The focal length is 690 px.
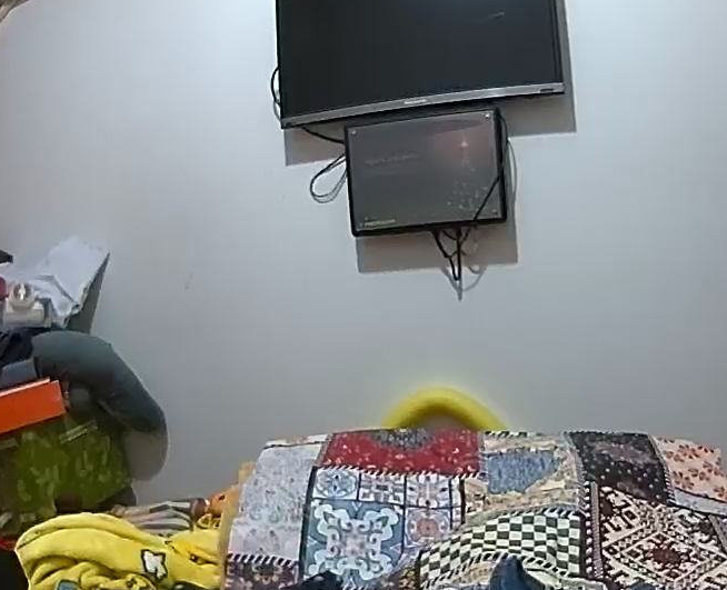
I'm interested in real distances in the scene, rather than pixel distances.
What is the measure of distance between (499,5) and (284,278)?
0.91m

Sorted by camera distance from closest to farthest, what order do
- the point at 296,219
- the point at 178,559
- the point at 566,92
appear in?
1. the point at 178,559
2. the point at 566,92
3. the point at 296,219

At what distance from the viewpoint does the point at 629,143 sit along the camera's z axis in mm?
1600

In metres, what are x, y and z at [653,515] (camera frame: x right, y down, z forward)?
(0.380, 0.287, 0.812)

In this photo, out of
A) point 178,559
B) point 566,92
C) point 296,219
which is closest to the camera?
point 178,559

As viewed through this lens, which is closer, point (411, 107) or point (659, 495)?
point (659, 495)

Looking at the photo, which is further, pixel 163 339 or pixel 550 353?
pixel 163 339

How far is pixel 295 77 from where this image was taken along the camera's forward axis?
1753 millimetres

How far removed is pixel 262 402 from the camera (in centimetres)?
194.2

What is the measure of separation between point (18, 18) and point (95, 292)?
41.94 inches

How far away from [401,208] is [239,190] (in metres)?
0.49

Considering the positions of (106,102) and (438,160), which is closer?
(438,160)

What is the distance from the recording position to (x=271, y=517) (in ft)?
2.94

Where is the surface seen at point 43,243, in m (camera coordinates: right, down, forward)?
(-1.068, -0.207, 2.111)

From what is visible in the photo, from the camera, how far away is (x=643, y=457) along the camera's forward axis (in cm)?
94.9

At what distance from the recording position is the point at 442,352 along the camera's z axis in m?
1.78

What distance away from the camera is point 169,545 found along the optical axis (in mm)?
876

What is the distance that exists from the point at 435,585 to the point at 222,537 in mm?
316

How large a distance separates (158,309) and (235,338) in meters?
0.27

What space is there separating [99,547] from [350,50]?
1.35 metres

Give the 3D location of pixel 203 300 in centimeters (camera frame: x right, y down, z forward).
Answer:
(-46.4, 0.5, 196.0)

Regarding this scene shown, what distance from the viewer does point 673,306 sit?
1.61 m

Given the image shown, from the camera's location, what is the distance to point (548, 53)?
1573 millimetres
